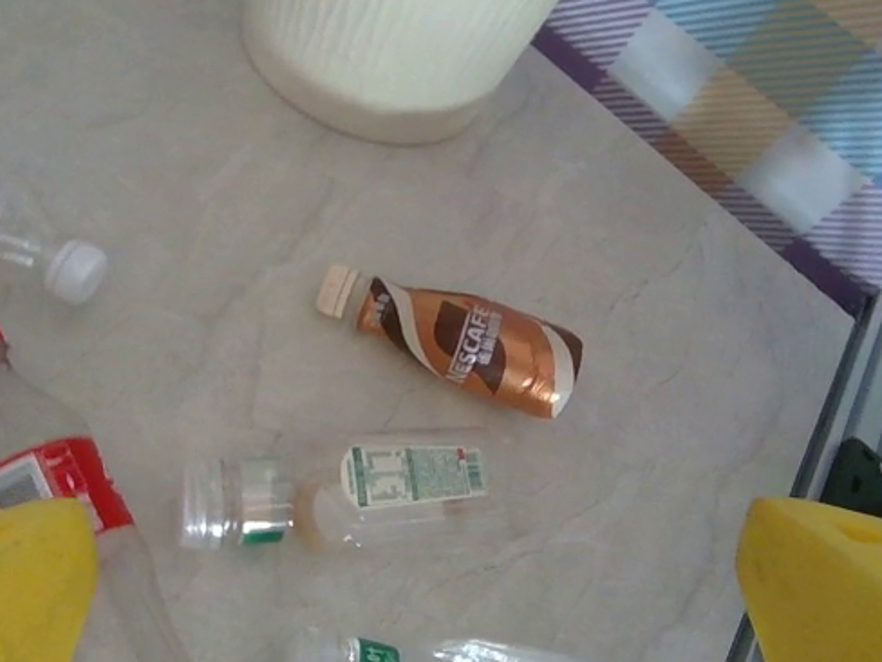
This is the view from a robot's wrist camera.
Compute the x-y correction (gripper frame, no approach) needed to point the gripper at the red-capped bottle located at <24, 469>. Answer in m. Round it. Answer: 0.16 m to the left / 0.13 m down.
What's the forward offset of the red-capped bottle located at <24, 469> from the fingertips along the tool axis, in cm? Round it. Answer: Approx. 16 cm.
